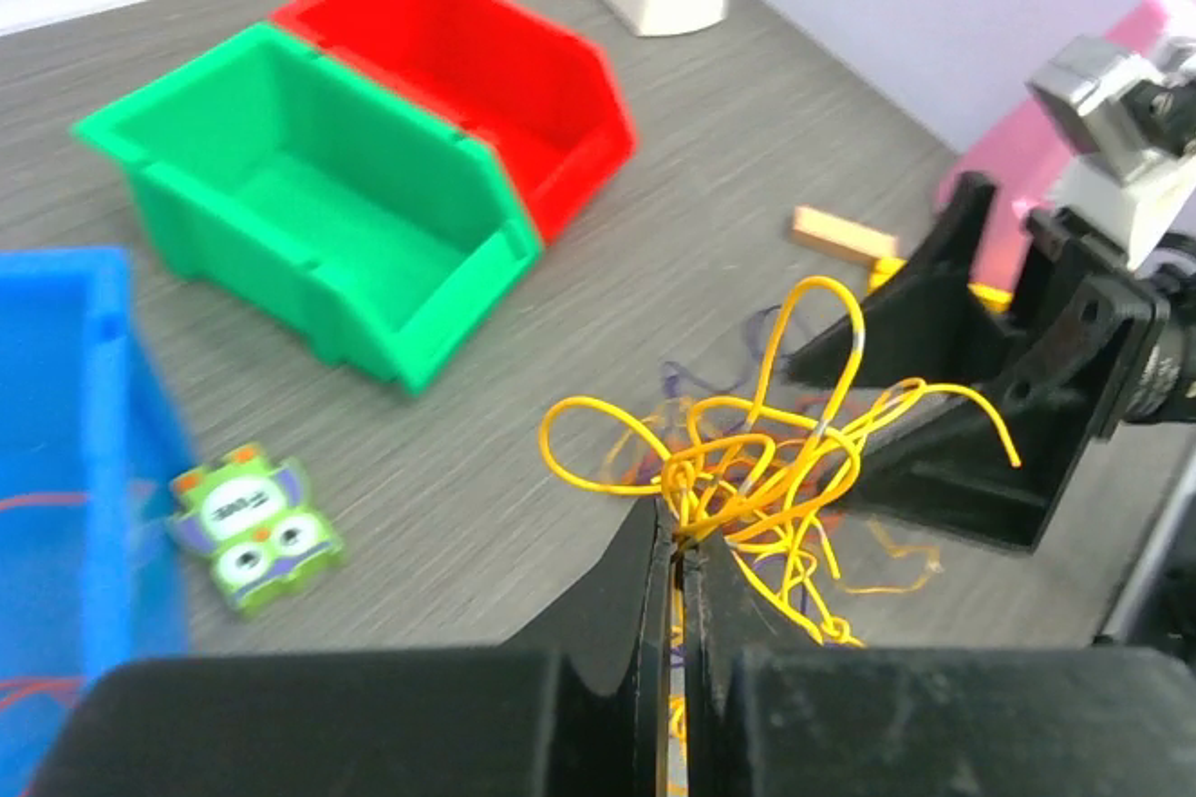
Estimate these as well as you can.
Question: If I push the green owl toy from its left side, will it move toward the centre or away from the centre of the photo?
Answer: toward the centre

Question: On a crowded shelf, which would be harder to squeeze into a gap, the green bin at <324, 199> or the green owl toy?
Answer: the green bin

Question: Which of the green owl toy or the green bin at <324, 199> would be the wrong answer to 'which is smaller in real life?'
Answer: the green bin

